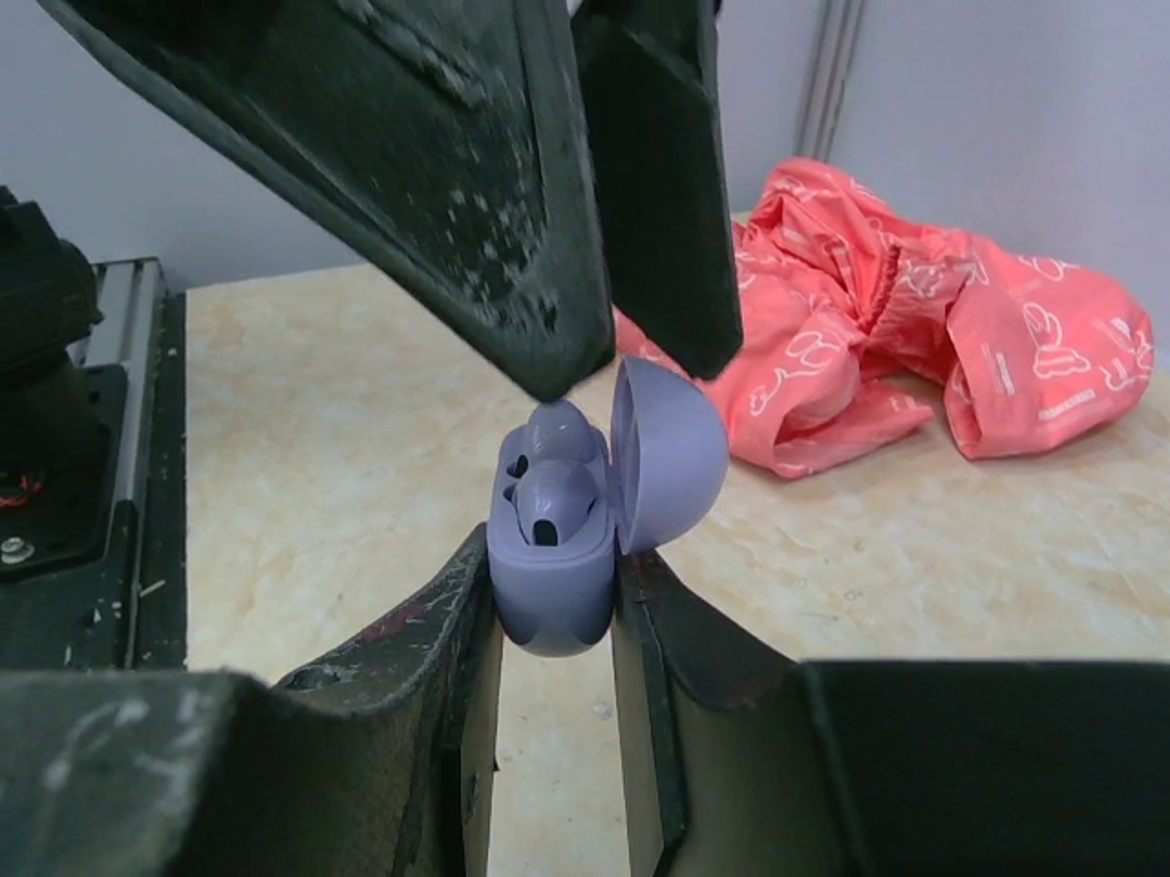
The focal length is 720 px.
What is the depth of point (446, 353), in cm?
54.4
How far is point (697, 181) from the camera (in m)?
0.150
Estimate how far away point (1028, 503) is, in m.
0.426
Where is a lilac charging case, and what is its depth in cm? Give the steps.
Position in the image: (578, 503)
Edges: (497, 603), (685, 381)
Size in pixels = √((685 - 497)² + (603 - 381)²) = 291 px
Real size ≈ 4.7 cm
Distance = focal length · real size / size in pixels = 720 · 4.7 / 291 = 11.6 cm
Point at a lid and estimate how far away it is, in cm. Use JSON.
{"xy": [668, 437], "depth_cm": 10.9}
